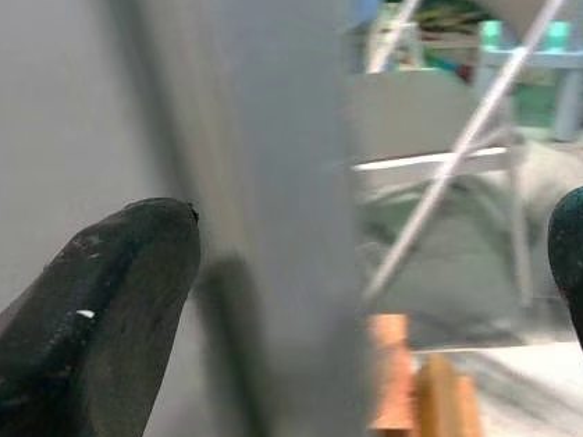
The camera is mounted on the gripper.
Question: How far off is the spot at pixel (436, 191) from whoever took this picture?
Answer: 86.7 centimeters

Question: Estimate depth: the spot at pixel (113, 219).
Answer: 8.6 centimeters

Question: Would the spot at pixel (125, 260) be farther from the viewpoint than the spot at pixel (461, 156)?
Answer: nope

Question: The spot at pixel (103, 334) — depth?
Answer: 6.7 centimeters

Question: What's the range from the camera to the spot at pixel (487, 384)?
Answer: 94.7 centimeters

